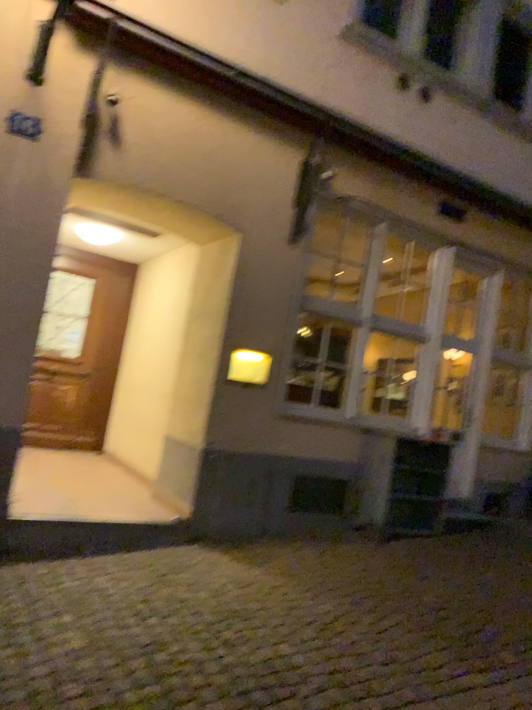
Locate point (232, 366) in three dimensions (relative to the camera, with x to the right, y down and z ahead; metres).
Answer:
(-0.27, 0.15, 4.86)

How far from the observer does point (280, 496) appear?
4918 millimetres

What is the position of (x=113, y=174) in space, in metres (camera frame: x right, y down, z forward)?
(-1.12, -1.27, 4.36)

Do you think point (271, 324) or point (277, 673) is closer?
point (277, 673)

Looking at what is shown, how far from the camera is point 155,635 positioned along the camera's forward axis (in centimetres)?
288

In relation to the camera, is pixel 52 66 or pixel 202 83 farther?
pixel 202 83

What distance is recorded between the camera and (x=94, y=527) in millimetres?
4293

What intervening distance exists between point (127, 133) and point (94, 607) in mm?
3227

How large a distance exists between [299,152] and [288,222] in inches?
23.0

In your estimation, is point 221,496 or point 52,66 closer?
point 52,66

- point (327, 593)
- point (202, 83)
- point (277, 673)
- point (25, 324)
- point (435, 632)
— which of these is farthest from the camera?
point (202, 83)

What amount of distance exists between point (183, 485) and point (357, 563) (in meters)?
1.48

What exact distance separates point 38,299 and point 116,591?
2027 millimetres

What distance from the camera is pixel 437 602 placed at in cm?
368

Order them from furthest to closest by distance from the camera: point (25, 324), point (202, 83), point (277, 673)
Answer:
point (202, 83)
point (25, 324)
point (277, 673)

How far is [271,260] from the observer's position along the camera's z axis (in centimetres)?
493

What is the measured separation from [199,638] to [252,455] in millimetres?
2109

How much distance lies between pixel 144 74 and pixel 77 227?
1.31 meters

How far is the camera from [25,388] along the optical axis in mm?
4066

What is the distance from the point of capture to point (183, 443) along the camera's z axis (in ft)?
15.6

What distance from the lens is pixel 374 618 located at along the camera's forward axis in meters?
3.34

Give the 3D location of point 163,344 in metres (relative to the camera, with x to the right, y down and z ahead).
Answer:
(-0.85, -0.03, 4.91)

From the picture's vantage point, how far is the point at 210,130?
4684mm
